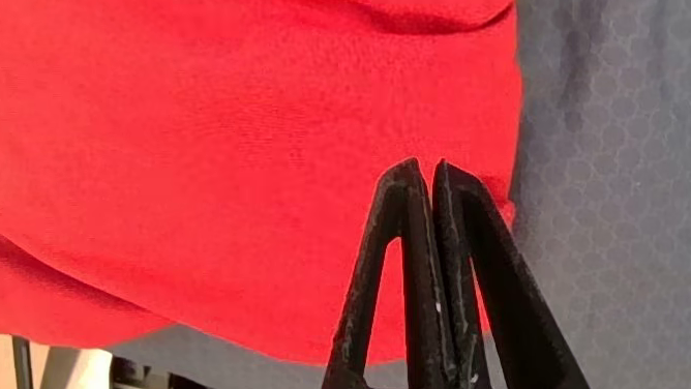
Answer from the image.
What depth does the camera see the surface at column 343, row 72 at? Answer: 16.3 cm
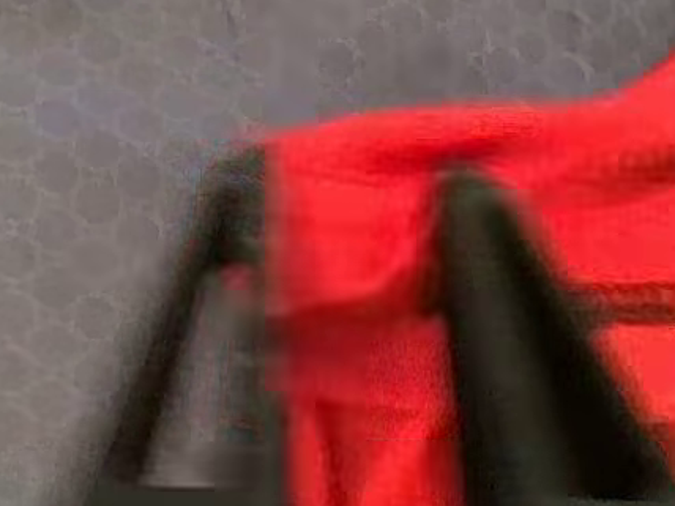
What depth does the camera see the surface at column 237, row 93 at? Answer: 16.9 cm
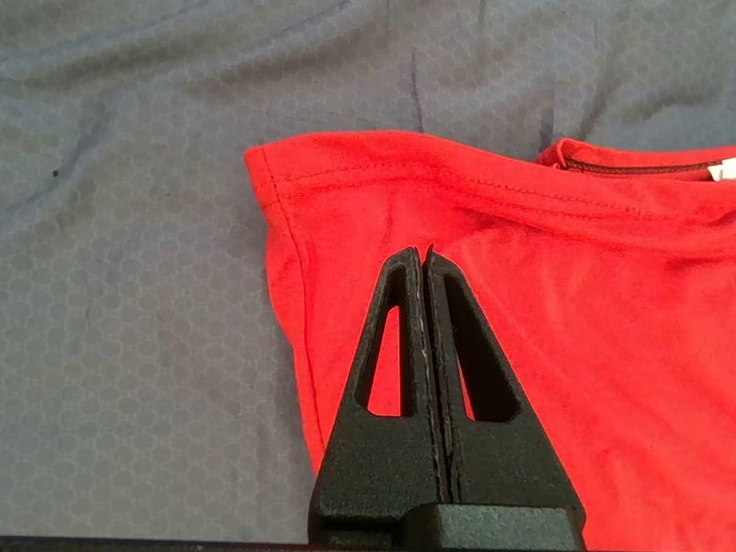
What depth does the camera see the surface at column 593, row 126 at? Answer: 24.0 cm
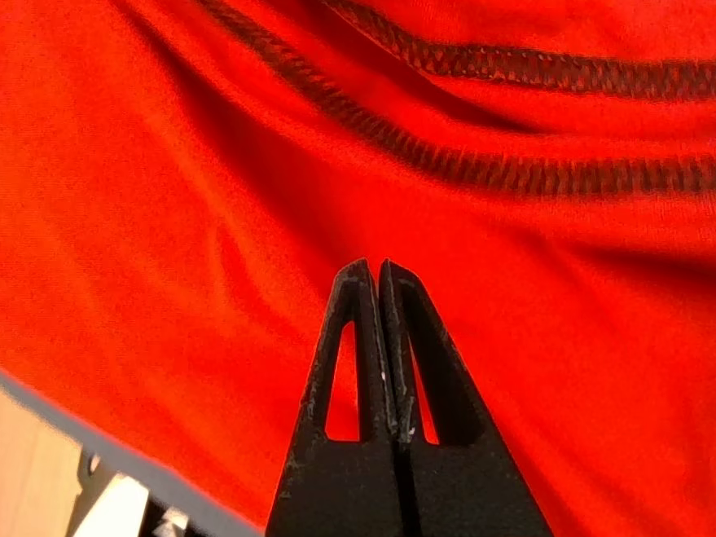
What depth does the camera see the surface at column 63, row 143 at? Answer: 18.6 cm
